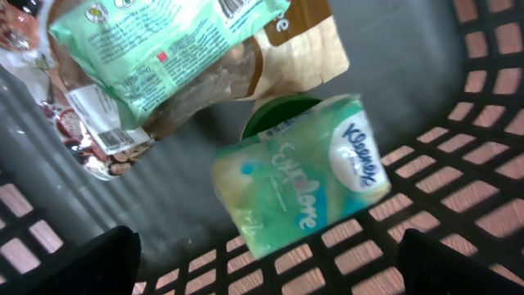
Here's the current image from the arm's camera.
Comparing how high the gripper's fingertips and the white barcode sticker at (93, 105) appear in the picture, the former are lower.
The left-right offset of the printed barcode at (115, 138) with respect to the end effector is 10.3 cm left.
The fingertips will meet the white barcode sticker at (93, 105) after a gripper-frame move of 11.3 cm left, 2.0 cm up and 10.0 cm forward.
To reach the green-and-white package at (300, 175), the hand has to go right.
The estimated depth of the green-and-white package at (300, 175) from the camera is 11.9 cm.
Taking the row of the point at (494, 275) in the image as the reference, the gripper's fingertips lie above it.
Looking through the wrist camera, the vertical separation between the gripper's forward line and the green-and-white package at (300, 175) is 0.9 cm up.
